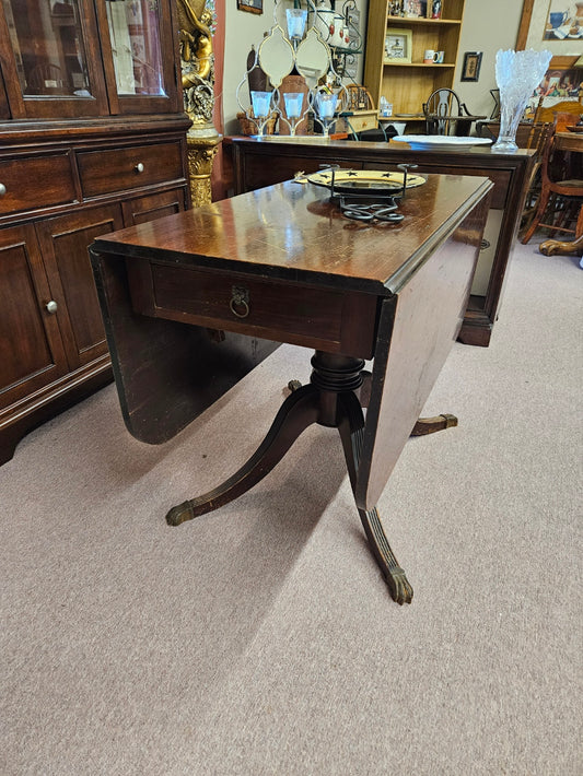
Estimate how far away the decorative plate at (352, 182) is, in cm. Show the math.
Opposite edges: (294, 180), (425, 183)
Actual size ≈ 34.9 cm
Size in pixels = √((425 - 294)² + (183 - 180)²) = 131 px
Focal length ≈ 490 px
Distance = focal length · actual size / size in pixels = 490 · 34.9 / 131 = 130.5 cm
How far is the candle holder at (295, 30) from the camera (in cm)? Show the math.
Opposite edges: (294, 8), (294, 48)
Actual size ≈ 19.1 cm
Size in pixels = 48 - 8 = 40 px
Distance = focal length · actual size / size in pixels = 490 · 19.1 / 40 = 234.0 cm
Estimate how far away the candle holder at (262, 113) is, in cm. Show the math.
Opposite edges: (261, 91), (261, 135)
Actual size ≈ 22.1 cm
Size in pixels = 135 - 91 = 44 px
Distance = focal length · actual size / size in pixels = 490 · 22.1 / 44 = 246.1 cm
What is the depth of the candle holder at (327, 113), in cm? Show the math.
Opposite edges: (334, 93), (323, 135)
Actual size ≈ 22.6 cm
Size in pixels = √((334 - 323)² + (135 - 93)²) = 43 px
Distance = focal length · actual size / size in pixels = 490 · 22.6 / 43 = 257.5 cm
